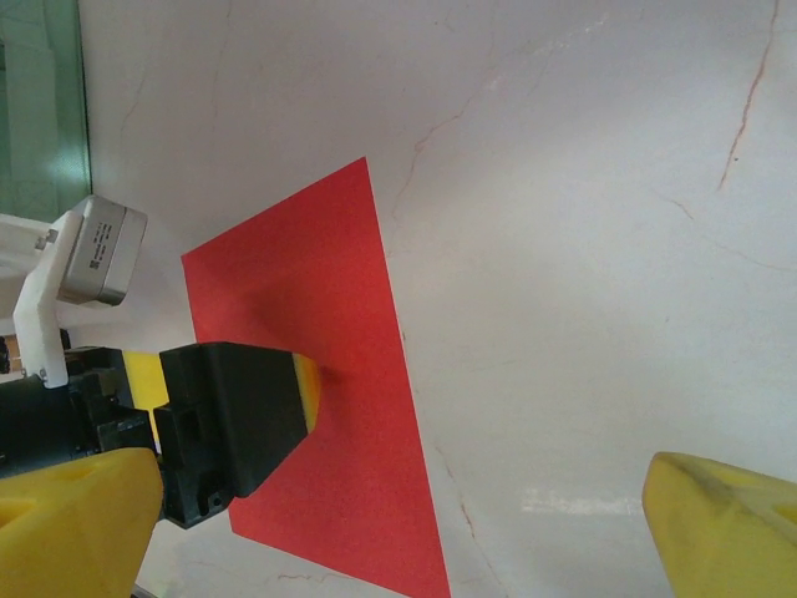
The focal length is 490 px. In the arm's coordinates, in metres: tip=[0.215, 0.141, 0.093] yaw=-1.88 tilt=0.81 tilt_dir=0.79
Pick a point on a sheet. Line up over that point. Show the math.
Sheet: at (350, 474)
Spot straight below the gripper: (581, 381)
Offset right in the image ≈ -0.112 m
Offset up in the image ≈ -0.071 m
Image right, in the arm's axes = (cos(yaw), sin(yaw)) = (cos(-1.88), sin(-1.88)) = (-0.304, -0.953)
Image up, in the arm's axes = (-sin(yaw), cos(yaw)) = (0.953, -0.304)
Move = offset right * image right + offset up * image up = -0.112 * (-0.304, -0.953) + (-0.071) * (0.953, -0.304) = (-0.034, 0.128) m
Target = tip + move = (0.215, 0.141) + (-0.034, 0.128) = (0.181, 0.269) m
Length of the move = sqrt((-0.034)^2 + 0.128^2) = 0.132 m
Lined up to begin with (within 0.02 m)? 0.132 >= 0.02, so no
